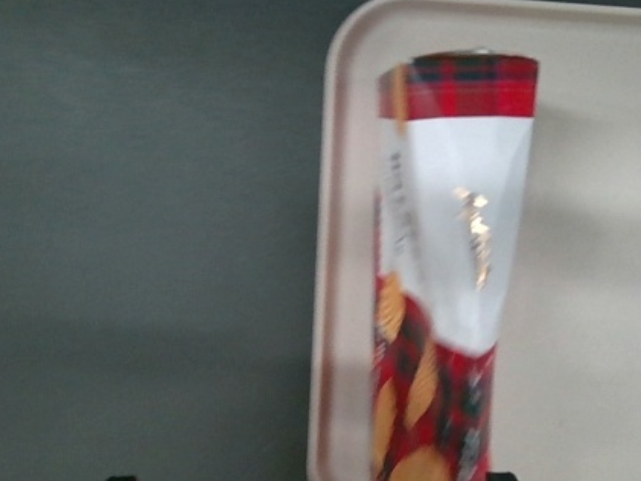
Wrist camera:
From where the picture was taken, the point at column 396, row 244 is about 8.0in away.
The point at column 206, row 394 lies at roughly 12.1in from the camera.
Measured point to point, the point at column 335, row 329 and the point at column 206, row 394 are 3.1in apart.
From the look of it, the point at column 300, row 96 is 10.9in from the camera.
